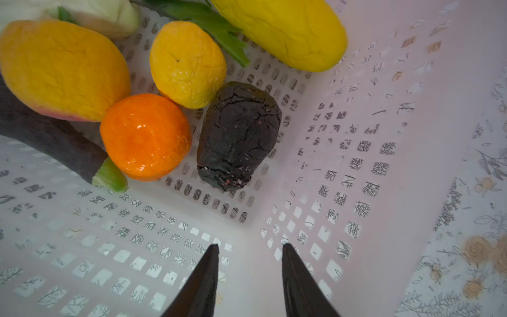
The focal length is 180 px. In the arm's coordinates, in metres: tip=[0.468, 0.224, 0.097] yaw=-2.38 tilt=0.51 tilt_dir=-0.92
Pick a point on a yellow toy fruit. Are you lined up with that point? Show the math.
Yellow toy fruit: at (298, 30)
Spot straight below the gripper: (243, 213)
Gap right in the picture ≈ 0.035 m
Gap up in the picture ≈ 0.130 m
Picture right, in the arm's axes = (cos(yaw), sin(yaw)) = (cos(-2.38), sin(-2.38)) = (-0.724, -0.690)
Picture up, in the arm's axes = (-sin(yaw), cos(yaw)) = (0.690, -0.724)
Move = gap right · picture right + gap up · picture up = 0.035 · (-0.724, -0.690) + 0.130 · (0.690, -0.724) = (0.064, -0.118) m
Goal = tip + move = (0.468, 0.224) + (0.064, -0.118) = (0.532, 0.106) m
Distance to move = √(0.064² + (-0.118)²) = 0.134 m
Lined up (within 0.02 m)? 0.134 ≥ 0.02, so no
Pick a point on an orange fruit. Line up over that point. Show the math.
Orange fruit: at (145, 128)
Spot straight below the gripper: (243, 213)
Gap right in the picture ≈ -0.067 m
Gap up in the picture ≈ 0.068 m
Picture right, in the arm's axes = (cos(yaw), sin(yaw)) = (cos(-2.38), sin(-2.38)) = (-0.724, -0.690)
Picture up, in the arm's axes = (-sin(yaw), cos(yaw)) = (0.690, -0.724)
Move = gap right · picture right + gap up · picture up = -0.067 · (-0.724, -0.690) + 0.068 · (0.690, -0.724) = (0.095, -0.003) m
Goal = tip + move = (0.468, 0.224) + (0.095, -0.003) = (0.563, 0.221) m
Distance to move = √(0.095² + (-0.003)²) = 0.095 m
Lined up already (within 0.02 m)? 0.095 ≥ 0.02, so no
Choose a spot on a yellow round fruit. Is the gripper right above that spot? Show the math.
Yellow round fruit: at (64, 67)
Spot straight below the gripper: (243, 213)
Gap right in the picture ≈ -0.113 m
Gap up in the picture ≈ 0.101 m
Picture right, in the arm's axes = (cos(yaw), sin(yaw)) = (cos(-2.38), sin(-2.38)) = (-0.724, -0.690)
Picture up, in the arm's axes = (-sin(yaw), cos(yaw)) = (0.690, -0.724)
Move = gap right · picture right + gap up · picture up = -0.113 · (-0.724, -0.690) + 0.101 · (0.690, -0.724) = (0.152, 0.005) m
Goal = tip + move = (0.468, 0.224) + (0.152, 0.005) = (0.620, 0.229) m
Distance to move = √(0.152² + 0.005²) = 0.152 m
Lined up (within 0.02 m)? 0.152 ≥ 0.02, so no
